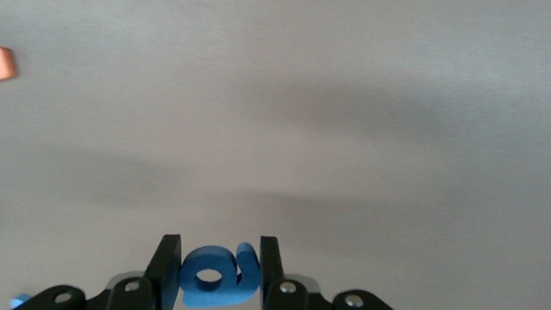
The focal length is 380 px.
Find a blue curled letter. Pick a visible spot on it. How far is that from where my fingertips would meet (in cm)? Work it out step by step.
Where the fingertips would meet: pixel (219, 268), depth ≈ 16.4 cm
Blue curled letter: pixel (234, 287), depth ≈ 15.5 cm
Ahead = object depth - fingertip depth = 15.5 - 16.4 = -0.9 cm
Right of the fingertips ≈ 0.7 cm
Down from the fingertips ≈ 0.4 cm
Total distance = sqrt(ahead^2 + right^2 + down^2) = sqrt((-0.9)^2 + 0.7^2 + 0.4^2) = 1.2 cm
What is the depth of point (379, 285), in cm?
26.1
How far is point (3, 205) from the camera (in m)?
0.26
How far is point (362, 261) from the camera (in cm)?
25.8
